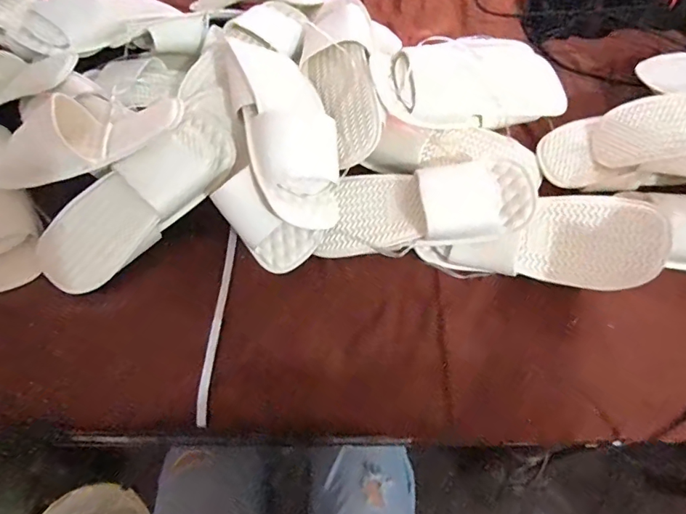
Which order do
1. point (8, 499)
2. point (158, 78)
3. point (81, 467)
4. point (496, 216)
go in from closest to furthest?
point (496, 216) → point (158, 78) → point (8, 499) → point (81, 467)

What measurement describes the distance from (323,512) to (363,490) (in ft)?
0.204

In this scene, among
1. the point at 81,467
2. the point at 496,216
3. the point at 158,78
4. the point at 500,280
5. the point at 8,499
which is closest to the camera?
the point at 496,216

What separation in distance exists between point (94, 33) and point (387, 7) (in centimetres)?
46.4

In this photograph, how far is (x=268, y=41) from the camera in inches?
24.45

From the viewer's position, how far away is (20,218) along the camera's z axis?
522 millimetres

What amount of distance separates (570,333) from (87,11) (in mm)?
783

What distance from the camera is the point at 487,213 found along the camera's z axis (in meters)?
0.487

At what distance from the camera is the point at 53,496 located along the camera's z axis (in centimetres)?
85.1

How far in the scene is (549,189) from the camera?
0.575m

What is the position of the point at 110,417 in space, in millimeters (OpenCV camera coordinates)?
(-433, 300, 865)

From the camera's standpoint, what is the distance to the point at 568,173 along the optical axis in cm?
56.6

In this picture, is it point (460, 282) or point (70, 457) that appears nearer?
point (460, 282)

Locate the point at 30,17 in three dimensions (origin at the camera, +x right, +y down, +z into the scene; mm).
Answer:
(-445, -343, 661)

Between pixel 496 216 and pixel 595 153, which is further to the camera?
pixel 595 153

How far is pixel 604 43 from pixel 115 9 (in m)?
0.767

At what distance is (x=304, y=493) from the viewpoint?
65.0 centimetres

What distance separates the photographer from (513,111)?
0.586m

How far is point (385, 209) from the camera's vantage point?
1.714 ft

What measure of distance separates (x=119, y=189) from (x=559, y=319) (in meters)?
0.514

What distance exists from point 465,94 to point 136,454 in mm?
905

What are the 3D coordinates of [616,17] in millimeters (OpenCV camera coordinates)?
(456, -400, 752)

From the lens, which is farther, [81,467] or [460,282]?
[81,467]
